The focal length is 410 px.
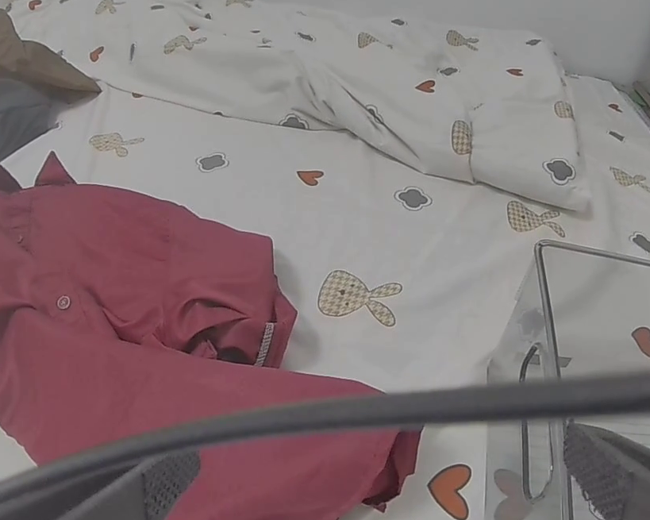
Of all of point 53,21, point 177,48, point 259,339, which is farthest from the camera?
point 53,21

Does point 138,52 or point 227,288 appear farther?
point 138,52

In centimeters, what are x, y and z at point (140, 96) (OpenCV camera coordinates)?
(-35.8, -30.3, 72.6)

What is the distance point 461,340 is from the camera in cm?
36.7

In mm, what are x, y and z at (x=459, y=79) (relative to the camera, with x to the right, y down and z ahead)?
(255, -350, 726)

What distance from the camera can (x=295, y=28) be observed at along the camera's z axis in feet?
2.825

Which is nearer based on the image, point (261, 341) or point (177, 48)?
point (261, 341)

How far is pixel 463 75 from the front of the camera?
2.430 ft

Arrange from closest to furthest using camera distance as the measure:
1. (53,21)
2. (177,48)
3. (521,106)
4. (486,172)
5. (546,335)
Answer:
(546,335) < (486,172) < (521,106) < (177,48) < (53,21)

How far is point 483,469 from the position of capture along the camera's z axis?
285 millimetres

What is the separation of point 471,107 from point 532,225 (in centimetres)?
23.1

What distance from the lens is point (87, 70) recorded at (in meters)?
0.808

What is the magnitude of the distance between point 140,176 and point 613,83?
1209mm

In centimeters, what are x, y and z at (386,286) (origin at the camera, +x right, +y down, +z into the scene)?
(6.2, 2.8, 41.6)

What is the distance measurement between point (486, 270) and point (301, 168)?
11.05 inches

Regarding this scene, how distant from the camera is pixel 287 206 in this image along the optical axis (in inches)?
19.77

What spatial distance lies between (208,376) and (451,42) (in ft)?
3.022

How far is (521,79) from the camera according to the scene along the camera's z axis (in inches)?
27.21

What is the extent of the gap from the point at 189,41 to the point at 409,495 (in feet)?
2.644

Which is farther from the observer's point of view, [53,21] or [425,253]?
[53,21]

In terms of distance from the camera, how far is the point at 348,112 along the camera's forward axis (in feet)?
1.939

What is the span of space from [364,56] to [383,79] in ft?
0.424

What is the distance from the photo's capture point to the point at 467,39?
2.874ft
